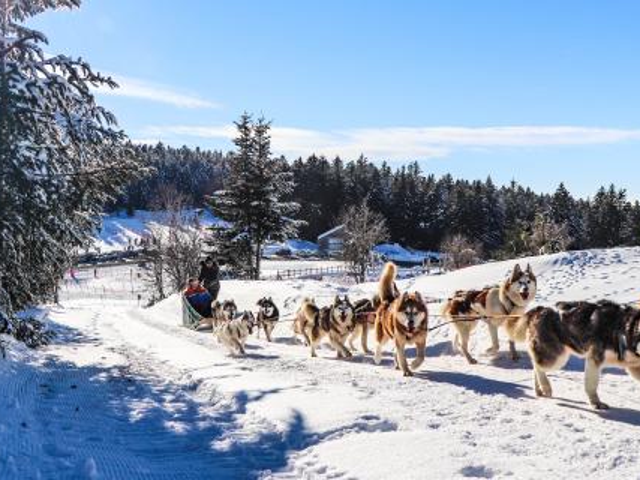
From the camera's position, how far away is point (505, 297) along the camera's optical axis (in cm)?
1018

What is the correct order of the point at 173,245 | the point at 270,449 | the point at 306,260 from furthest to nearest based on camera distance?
the point at 306,260 → the point at 173,245 → the point at 270,449

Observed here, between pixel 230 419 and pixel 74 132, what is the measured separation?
6.52 metres

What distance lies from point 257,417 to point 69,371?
5148 mm

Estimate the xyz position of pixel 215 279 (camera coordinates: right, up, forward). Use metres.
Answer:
(-3.91, -1.49, 23.58)

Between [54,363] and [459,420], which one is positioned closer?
[459,420]

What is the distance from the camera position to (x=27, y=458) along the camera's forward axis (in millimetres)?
5894

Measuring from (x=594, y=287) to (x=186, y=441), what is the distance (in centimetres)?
1427

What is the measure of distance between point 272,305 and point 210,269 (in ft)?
22.8

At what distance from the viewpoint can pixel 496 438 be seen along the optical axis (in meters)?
5.56

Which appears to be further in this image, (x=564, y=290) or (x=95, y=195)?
(x=564, y=290)

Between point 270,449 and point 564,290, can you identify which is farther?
point 564,290

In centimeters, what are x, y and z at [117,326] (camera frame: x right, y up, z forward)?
(-741, -317, 2329)

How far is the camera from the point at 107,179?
38.1 feet

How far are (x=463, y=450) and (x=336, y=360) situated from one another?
20.1 feet

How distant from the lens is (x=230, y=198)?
37068 mm

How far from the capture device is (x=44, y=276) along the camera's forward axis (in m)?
12.7

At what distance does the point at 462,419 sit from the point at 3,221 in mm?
7279

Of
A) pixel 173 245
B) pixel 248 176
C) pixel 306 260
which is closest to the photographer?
pixel 248 176

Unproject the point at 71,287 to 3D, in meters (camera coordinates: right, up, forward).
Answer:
(-27.98, -5.33, 71.66)

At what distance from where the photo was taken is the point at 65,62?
36.1 ft

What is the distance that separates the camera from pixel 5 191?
9622mm

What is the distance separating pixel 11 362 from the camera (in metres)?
10.4
